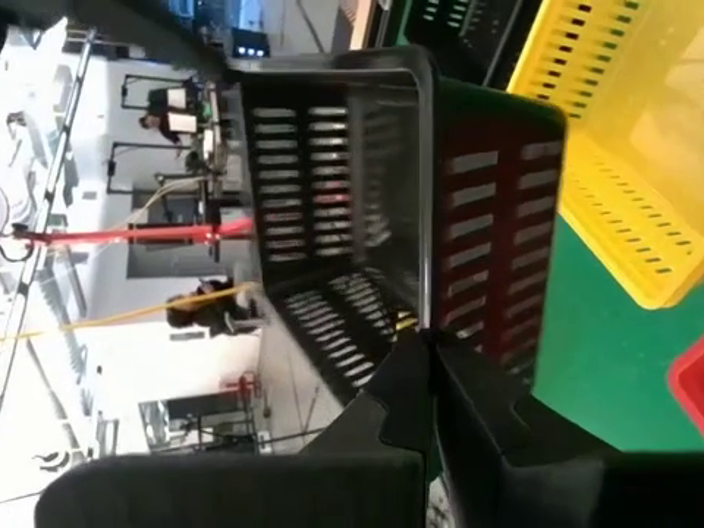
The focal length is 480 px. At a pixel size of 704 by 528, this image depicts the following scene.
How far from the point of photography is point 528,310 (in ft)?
0.461

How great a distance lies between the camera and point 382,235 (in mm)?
213

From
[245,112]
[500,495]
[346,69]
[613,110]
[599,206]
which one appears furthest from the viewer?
[613,110]

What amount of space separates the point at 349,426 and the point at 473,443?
2.2cm

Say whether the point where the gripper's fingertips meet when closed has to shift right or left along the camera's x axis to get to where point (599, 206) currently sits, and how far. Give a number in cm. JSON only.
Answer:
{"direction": "right", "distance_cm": 10.8}

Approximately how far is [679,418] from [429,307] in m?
0.230

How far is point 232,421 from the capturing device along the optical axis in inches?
215.08

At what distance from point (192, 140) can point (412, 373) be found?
555.8cm

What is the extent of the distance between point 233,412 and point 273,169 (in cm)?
572.8

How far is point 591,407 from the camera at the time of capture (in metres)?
0.311

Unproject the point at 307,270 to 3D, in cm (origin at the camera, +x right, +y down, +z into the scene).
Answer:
(-2.0, 0.3, 22.0)

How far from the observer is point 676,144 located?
0.237 meters

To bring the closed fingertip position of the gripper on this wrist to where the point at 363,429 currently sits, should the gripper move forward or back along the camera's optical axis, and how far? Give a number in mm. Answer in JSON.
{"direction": "back", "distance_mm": 46}

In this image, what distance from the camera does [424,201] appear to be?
10.5 centimetres

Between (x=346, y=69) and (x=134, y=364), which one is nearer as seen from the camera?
(x=346, y=69)

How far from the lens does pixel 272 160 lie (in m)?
0.197

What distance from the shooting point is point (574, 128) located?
289 millimetres

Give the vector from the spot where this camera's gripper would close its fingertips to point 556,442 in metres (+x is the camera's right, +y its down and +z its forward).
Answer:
(0.005, 0.001, -0.052)

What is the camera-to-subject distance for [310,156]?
0.673 ft

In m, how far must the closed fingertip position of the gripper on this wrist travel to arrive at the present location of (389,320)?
0.092

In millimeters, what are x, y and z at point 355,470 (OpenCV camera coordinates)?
(0, 15, 35)

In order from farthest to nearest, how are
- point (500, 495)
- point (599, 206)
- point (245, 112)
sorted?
point (599, 206), point (245, 112), point (500, 495)

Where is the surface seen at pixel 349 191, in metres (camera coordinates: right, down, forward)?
(-0.001, -0.033, 0.219)

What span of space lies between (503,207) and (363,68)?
0.051 metres

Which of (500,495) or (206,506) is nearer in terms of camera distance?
(206,506)

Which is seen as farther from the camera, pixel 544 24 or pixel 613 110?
pixel 613 110

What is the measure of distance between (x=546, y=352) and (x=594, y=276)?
0.257ft
